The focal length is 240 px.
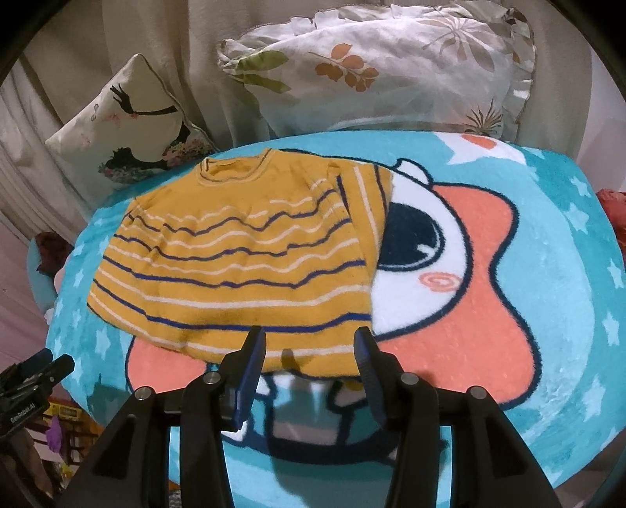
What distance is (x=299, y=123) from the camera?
0.34 metres

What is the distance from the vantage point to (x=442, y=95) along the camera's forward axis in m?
0.23

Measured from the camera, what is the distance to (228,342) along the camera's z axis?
18.3 cm

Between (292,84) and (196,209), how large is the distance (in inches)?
8.86

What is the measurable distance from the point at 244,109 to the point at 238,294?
369 millimetres

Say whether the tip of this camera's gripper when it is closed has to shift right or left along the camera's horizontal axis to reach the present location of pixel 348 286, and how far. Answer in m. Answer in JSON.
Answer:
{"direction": "right", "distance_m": 0.028}

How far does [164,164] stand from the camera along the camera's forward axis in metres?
0.40

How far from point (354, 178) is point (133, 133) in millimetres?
391

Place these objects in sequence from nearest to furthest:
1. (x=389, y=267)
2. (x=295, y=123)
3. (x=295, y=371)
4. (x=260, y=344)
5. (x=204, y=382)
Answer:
(x=204, y=382), (x=260, y=344), (x=295, y=371), (x=389, y=267), (x=295, y=123)

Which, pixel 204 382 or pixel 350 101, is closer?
pixel 204 382

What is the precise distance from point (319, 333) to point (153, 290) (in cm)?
16.5

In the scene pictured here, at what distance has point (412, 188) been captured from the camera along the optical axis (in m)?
0.25

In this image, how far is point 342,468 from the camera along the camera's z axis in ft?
0.44

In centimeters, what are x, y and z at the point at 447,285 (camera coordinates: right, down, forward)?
(12.3, 1.5, 18.8)

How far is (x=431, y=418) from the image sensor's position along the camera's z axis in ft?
0.17

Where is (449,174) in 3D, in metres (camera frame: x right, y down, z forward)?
(0.177, -0.119, 0.249)

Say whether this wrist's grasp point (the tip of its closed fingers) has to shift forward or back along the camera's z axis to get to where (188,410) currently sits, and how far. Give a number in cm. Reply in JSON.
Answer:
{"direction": "back", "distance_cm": 7.1}

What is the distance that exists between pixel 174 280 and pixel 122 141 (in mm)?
337

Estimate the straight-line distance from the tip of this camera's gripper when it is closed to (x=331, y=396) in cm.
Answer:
7.6

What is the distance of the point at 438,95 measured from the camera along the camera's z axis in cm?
23.8

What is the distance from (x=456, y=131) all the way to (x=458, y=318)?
0.31 m

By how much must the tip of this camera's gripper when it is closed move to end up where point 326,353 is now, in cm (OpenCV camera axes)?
(1.1, 2.2, 3.1)

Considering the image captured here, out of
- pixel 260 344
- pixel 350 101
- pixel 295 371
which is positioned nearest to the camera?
pixel 260 344

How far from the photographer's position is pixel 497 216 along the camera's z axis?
0.20 metres

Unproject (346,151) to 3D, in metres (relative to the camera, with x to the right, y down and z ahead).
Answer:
(0.053, -0.166, 0.310)

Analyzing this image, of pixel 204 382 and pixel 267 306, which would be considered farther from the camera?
pixel 267 306

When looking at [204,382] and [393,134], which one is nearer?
[204,382]
